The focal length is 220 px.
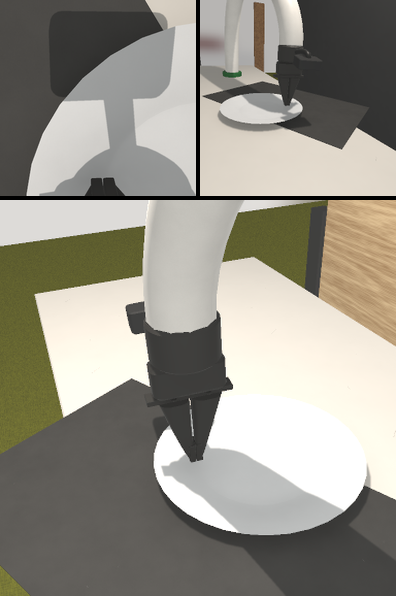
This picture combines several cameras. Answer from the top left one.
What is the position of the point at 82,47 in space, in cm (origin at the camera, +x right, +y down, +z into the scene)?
(-1.0, -3.1, 13.4)

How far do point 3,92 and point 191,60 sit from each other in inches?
4.50

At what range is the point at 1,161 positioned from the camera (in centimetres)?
14.0

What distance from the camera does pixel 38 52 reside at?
13.2 cm

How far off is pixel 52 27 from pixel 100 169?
9.4cm

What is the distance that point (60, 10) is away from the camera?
0.129 metres

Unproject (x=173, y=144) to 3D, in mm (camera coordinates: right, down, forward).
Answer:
(49, 31, 145)

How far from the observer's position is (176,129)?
144mm

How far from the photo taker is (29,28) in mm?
129

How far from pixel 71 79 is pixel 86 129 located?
0.032 m

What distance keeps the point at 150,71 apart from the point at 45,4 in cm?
7.3

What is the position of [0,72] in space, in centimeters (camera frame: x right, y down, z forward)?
(-6.0, -1.6, 13.1)

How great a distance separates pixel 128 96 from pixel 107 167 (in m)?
0.050

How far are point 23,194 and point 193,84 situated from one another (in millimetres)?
132

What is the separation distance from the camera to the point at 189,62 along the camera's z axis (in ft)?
0.422

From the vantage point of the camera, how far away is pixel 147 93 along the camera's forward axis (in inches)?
5.19

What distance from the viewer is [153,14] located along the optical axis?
13.6 centimetres

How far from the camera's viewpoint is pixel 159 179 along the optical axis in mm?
148
